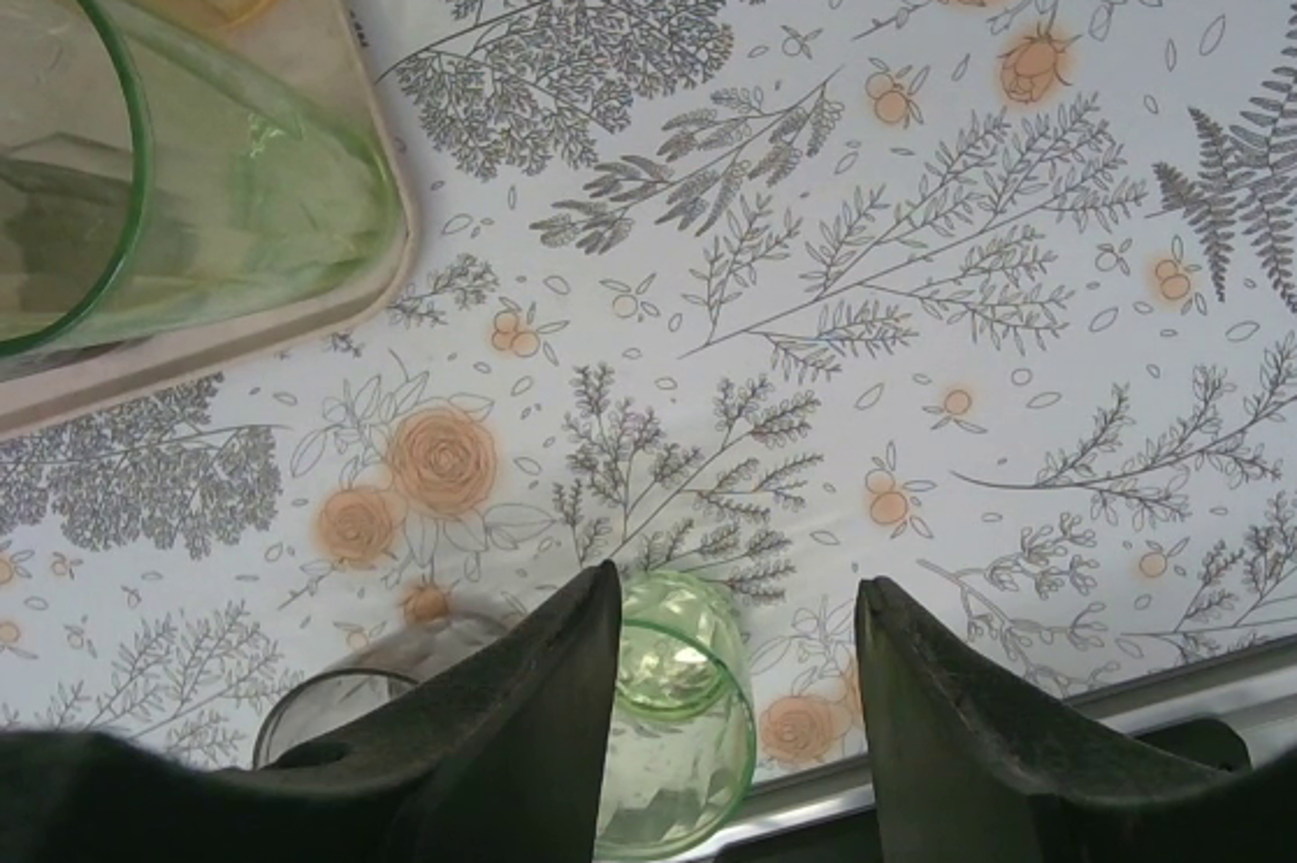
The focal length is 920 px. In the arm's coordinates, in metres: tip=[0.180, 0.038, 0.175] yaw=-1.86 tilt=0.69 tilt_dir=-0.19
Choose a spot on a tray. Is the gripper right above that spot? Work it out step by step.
Tray: at (302, 40)
Going straight down, the gripper lands at: (783, 444)
Offset right in the image: about -0.156 m
Offset up in the image: about 0.131 m
Image right, in the arm's axes = (cos(yaw), sin(yaw)) = (cos(-1.86), sin(-1.86)) = (-0.285, -0.958)
Image up, in the arm's axes = (-sin(yaw), cos(yaw)) = (0.958, -0.285)
Move = offset right * image right + offset up * image up = -0.156 * (-0.285, -0.958) + 0.131 * (0.958, -0.285) = (0.170, 0.112) m
Goal = tip + move = (0.180, 0.038) + (0.170, 0.112) = (0.350, 0.150) m
Length of the move = sqrt(0.170^2 + 0.112^2) = 0.204 m
Lined up (within 0.02 m)? 0.204 >= 0.02, so no
